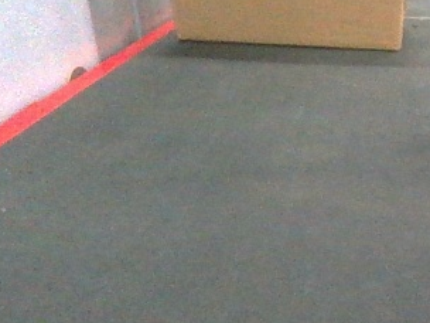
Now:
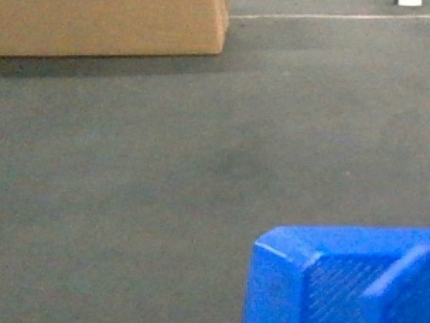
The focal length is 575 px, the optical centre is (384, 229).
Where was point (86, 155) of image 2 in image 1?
[298, 128]
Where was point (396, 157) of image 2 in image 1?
out of view
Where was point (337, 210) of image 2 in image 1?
out of view
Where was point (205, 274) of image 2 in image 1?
[415, 237]
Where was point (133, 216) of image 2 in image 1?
[346, 182]
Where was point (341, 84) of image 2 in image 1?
out of view
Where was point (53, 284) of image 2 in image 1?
[289, 229]
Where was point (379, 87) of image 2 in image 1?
out of view
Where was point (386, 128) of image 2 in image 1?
out of view
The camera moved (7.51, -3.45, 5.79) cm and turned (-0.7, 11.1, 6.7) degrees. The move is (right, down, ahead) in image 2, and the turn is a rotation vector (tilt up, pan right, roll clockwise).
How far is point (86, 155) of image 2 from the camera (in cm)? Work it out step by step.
Same point in image 1: (298, 128)
Lens distortion: small
Corrected for the turn = (298, 128) rotated by (0.7, -11.1, -6.7) degrees = (167, 133)
Parallax in x = 167 - 86 = 81 px
Pixels from centre = 167 - 384 = -217 px
Depth = (focal length × move right - pixels from centre × move ahead) / parallax = (575 × 7.51 - (-217) × 5.79) / 81 = (4318.25 - (-1256.43)) / 81 = 5574.68 / 81 = 68.8 cm
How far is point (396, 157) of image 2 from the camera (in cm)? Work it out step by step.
Same point in image 1: out of view, so can't triangulate
Estimated depth ≈ 70.9 cm
